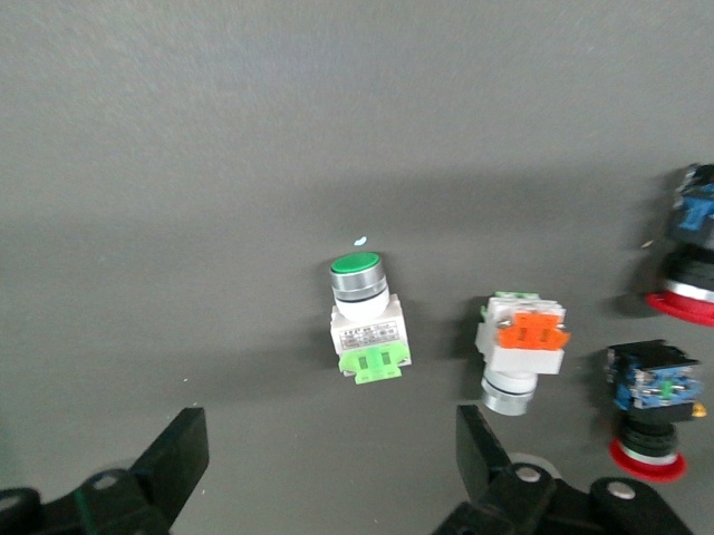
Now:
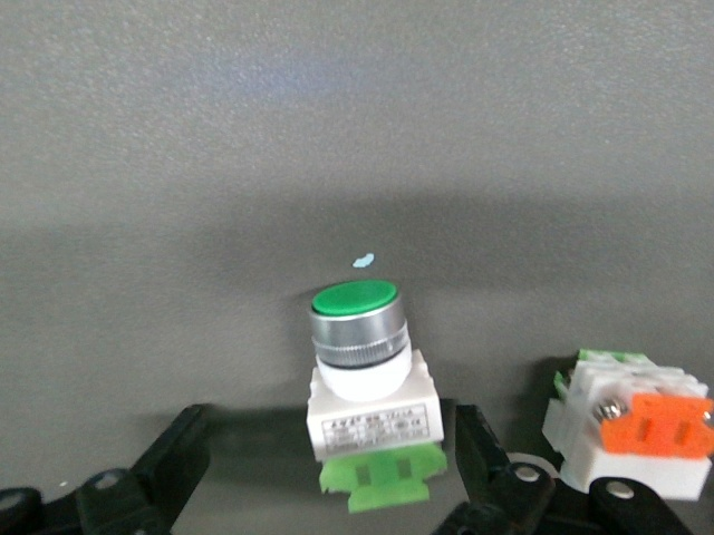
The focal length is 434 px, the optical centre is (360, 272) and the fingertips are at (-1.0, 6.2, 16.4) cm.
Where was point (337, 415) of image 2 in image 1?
[347, 328]
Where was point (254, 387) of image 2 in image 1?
[298, 317]
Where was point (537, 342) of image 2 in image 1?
[469, 287]
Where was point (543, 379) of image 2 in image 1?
[474, 310]
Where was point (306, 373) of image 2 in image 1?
[329, 308]
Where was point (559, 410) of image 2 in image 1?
[483, 329]
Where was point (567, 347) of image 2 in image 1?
[488, 290]
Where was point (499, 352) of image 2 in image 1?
[445, 294]
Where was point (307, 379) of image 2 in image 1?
[329, 312]
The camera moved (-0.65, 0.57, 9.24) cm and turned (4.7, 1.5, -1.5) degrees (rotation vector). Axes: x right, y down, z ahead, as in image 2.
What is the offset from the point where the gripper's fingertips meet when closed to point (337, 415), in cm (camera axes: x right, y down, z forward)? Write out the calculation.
Same point in image 1: (347, 328)
Lens distortion: small
Without the rotation = (347, 328) rotated by (-4.7, -1.5, 1.5) degrees = (333, 364)
Shift in y = 364 − 415 = -51 px
Pixels from centre = 364 − 272 = 92 px
Depth = (focal length × move down − pixels from centre × move ahead) / shift = (434 × 0.57 − 92 × 9.24) / (-51) = (247.38 − 850.08) / (-51) = -602.7 / (-51) = 11.8 cm
Right of the camera = (x − centre x) × depth / focal length = (337 − 360) × 11.8 / 434 = -0.6 cm
Down from the camera = (y − centre y) × depth / focal length = (415 − 272) × 11.8 / 434 = 3.9 cm
Offset = (right, down, depth) − fingertips = (-0.6, 3.9, 11.8) − (-1.0, 6.2, 16.4) = (0.4, -2.3, -4.6) cm
Between the fingers? no
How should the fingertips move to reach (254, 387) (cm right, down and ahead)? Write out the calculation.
Same point in image 1: (298, 317)
Lens distortion: small
Without the rotation = (298, 317) rotated by (-4.7, -1.5, 1.5) degrees = (284, 352)
Shift in y = 352 − 387 = -35 px
Pixels from centre = 352 − 272 = 80 px
Depth = (focal length × move down − pixels from centre × move ahead) / shift = (434 × 0.57 − 80 × 9.24) / (-35) = (247.38 − 739.2) / (-35) = -491.82 / (-35) = 14.1 cm
Right of the camera = (x − centre x) × depth / focal length = (254 − 360) × 14.1 / 434 = -3.4 cm
Down from the camera = (y − centre y) × depth / focal length = (387 − 272) × 14.1 / 434 = 3.7 cm
Offset = (right, down, depth) − fingertips = (-3.4, 3.7, 14.1) − (-1.0, 6.2, 16.4) = (-2.4, -2.5, -2.3) cm
Between the fingers? no
